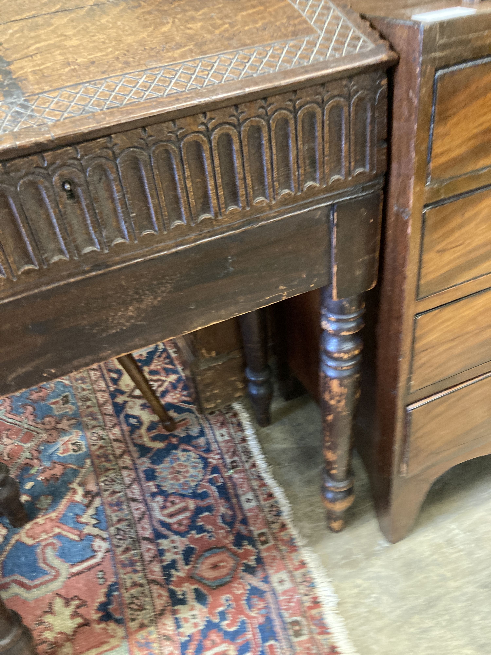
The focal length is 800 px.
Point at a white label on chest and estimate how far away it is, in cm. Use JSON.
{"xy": [443, 14], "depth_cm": 106.5}
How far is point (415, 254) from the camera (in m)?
1.22
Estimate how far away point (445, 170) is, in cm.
116.4
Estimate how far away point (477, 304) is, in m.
1.34
